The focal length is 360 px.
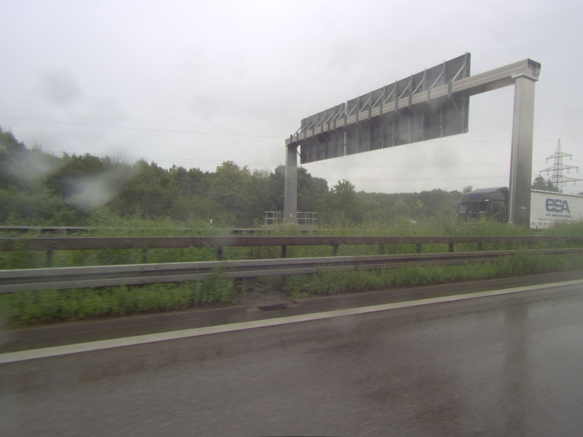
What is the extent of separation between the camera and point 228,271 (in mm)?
6413

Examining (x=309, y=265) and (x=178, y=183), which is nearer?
(x=309, y=265)

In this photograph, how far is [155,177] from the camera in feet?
193

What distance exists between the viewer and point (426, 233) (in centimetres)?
1102

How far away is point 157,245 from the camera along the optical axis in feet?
20.2

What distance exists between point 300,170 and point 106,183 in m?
24.7

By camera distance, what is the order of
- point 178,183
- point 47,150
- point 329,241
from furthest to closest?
point 178,183 → point 47,150 → point 329,241

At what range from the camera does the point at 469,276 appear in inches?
366

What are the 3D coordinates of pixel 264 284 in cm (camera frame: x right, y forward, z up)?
(-58, 771, -138)

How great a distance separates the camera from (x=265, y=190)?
159 feet

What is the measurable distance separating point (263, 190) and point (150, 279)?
4347 centimetres

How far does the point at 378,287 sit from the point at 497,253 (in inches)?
187

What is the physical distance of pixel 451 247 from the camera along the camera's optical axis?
1068 cm

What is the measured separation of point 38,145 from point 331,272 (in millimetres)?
57247

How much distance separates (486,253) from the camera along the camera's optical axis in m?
10.1

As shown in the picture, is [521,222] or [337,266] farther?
[521,222]

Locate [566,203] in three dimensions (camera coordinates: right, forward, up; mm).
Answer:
(23142, 29616, 1214)

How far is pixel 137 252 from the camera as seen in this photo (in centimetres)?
606

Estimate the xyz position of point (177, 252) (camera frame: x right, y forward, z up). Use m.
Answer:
(-2.10, 6.68, -0.61)

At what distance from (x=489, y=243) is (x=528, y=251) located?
1091 mm

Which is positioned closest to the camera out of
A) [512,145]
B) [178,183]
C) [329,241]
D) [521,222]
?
[329,241]

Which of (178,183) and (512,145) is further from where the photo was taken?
(178,183)

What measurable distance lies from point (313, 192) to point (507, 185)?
36.6 m
